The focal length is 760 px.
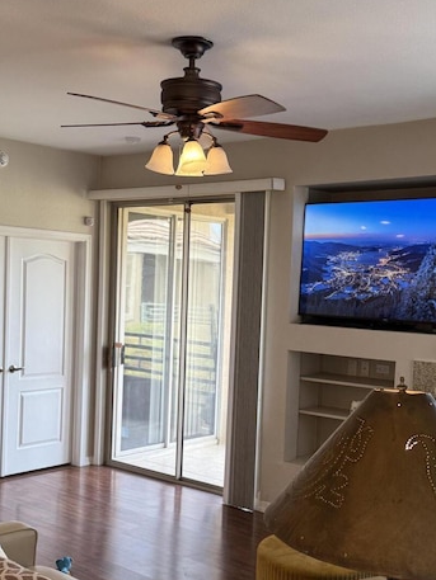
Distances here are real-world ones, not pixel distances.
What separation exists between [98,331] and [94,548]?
252cm

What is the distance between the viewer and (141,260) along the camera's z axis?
21.6 feet

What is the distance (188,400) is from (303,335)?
1339 millimetres

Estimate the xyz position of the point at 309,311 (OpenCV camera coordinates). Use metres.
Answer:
(0.66, 0.16, 5.50)

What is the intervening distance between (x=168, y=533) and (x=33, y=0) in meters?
3.36

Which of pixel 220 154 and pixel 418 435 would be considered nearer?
pixel 418 435

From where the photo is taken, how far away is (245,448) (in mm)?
5672

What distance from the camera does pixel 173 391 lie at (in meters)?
6.43

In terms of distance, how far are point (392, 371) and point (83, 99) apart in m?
2.72

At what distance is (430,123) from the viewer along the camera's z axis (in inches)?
189

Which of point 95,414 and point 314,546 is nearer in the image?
point 314,546

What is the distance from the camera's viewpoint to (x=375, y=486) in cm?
119

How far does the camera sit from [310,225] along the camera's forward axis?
18.1 feet

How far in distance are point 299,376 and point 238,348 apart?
503 millimetres

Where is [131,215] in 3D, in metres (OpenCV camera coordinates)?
(-0.75, -0.65, 6.67)

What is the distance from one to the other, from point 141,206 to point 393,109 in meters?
2.64

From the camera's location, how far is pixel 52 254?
6509mm

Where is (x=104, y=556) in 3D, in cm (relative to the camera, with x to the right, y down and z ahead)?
(-67, 158, 447)

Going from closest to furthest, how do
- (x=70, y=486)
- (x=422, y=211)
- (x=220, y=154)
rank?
(x=220, y=154) < (x=422, y=211) < (x=70, y=486)

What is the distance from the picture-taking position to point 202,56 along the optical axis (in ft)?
12.0

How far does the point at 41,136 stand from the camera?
19.7 ft

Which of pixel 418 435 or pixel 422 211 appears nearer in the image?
pixel 418 435

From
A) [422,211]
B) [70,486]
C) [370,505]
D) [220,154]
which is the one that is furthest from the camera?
[70,486]
